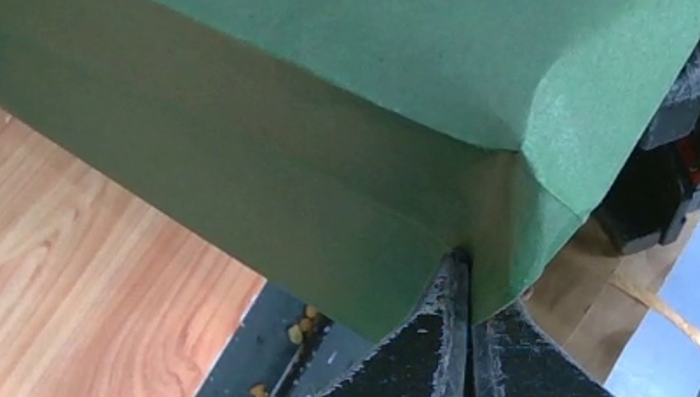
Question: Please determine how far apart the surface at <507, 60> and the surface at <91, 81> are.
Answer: 110 millimeters.

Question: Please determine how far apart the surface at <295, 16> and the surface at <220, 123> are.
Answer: 37 millimeters.

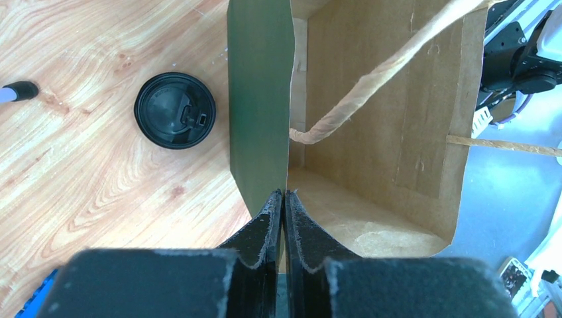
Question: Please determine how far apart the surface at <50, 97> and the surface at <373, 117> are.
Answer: 355 millimeters.

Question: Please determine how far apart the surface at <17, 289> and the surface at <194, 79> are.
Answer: 330 millimeters.

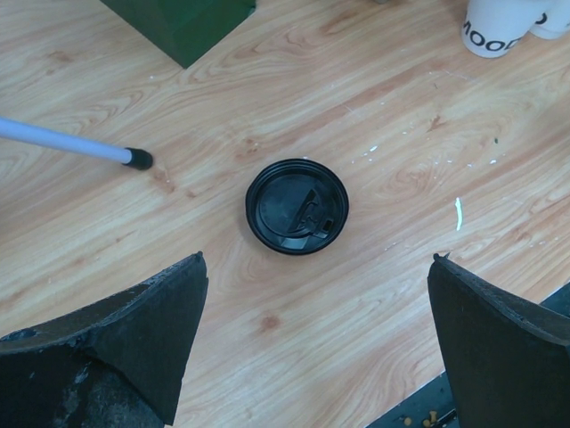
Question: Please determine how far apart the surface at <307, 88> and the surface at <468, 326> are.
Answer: 347 millimeters.

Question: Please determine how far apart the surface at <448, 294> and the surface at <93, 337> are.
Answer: 101 millimeters.

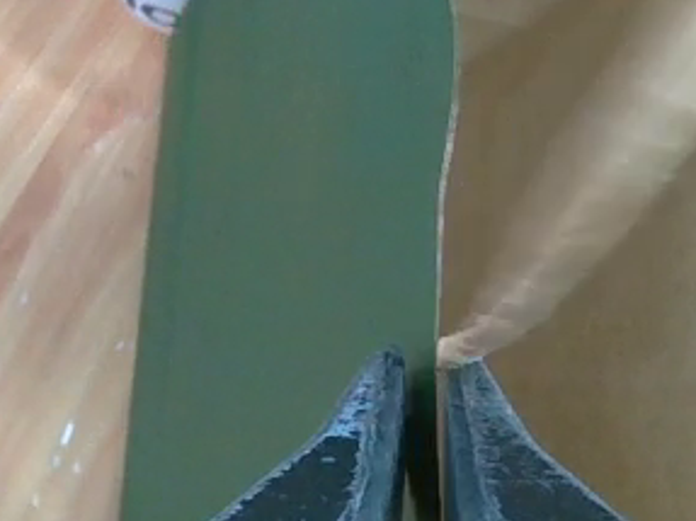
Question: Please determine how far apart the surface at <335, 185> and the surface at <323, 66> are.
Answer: 32 millimeters.

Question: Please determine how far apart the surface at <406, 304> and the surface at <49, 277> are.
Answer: 291 millimeters.

